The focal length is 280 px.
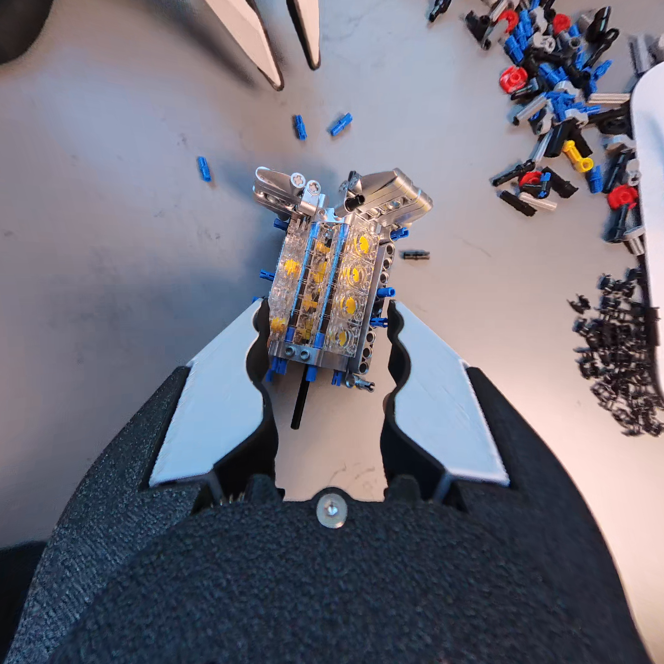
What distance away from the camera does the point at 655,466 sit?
172mm

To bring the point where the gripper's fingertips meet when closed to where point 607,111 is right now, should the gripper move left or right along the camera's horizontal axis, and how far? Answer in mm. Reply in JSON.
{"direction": "right", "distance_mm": 172}

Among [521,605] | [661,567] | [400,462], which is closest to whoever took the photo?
[521,605]

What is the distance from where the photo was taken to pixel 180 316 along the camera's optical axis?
0.18m

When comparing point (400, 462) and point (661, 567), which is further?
point (661, 567)

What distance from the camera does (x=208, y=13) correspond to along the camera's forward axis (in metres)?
0.19

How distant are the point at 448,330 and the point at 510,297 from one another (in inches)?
1.76

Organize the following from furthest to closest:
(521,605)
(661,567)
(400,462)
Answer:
(661,567) → (400,462) → (521,605)

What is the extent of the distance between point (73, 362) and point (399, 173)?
0.23 meters

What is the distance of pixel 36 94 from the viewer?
7.43 inches

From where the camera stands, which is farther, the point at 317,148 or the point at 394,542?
the point at 317,148

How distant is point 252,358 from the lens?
97 millimetres

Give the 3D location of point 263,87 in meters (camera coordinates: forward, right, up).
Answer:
(0.185, -0.045, 0.163)

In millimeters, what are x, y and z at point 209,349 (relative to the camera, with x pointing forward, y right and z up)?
(100, -44, -6)

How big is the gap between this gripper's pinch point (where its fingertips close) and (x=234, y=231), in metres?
0.09

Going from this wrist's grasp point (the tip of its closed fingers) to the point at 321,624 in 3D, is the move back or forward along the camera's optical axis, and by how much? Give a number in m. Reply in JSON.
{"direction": "back", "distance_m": 0.113}

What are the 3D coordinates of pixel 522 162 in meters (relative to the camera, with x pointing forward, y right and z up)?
(0.180, 0.123, 0.109)

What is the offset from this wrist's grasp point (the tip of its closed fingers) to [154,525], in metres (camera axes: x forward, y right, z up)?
(-0.100, -0.034, -0.051)

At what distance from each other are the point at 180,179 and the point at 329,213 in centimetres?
11.6

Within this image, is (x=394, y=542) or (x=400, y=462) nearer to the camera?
(x=394, y=542)

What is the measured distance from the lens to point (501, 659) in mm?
37

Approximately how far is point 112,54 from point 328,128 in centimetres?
15.6

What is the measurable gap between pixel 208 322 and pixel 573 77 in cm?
27.8

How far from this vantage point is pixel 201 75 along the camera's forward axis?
187mm

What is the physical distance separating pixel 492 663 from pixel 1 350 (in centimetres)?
28.5

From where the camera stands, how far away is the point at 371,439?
17.8 centimetres

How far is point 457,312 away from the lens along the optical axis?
17.8 cm
